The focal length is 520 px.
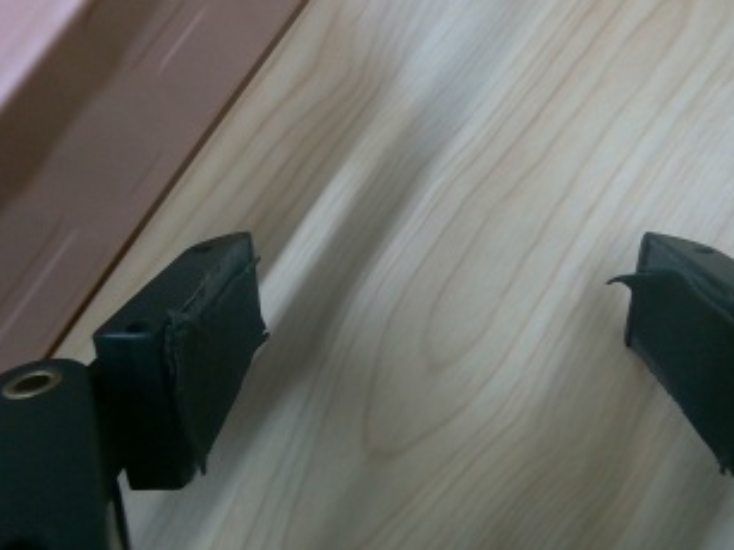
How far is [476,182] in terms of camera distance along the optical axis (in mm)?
115

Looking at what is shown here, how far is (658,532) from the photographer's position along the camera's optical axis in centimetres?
9.3

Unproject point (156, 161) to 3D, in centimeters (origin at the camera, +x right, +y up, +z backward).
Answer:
(-4.6, 2.5, -11.8)

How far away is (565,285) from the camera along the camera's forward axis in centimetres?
10.7

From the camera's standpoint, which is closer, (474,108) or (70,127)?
(70,127)

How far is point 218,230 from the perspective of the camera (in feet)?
0.408

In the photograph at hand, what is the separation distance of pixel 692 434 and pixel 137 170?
125 millimetres

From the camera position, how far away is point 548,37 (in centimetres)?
12.0

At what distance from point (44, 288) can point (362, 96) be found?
80mm

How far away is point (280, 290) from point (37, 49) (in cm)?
6.1

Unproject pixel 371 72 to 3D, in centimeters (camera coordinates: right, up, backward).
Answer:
(0.1, 4.9, -12.7)

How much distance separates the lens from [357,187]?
0.395 feet

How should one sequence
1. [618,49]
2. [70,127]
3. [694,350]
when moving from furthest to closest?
[618,49] > [70,127] > [694,350]

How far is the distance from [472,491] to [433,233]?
0.054 m

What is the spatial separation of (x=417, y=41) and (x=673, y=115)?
0.062 meters

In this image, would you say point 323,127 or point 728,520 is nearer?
point 728,520

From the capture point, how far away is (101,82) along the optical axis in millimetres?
94

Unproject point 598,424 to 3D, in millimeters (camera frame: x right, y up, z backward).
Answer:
(46, -30, -99)

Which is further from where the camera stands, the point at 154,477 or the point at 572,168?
the point at 572,168

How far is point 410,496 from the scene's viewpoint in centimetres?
10.3

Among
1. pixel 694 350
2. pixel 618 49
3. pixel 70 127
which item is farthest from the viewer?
pixel 618 49

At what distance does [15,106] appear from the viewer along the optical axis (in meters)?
0.083

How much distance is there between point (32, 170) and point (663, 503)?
0.128 m
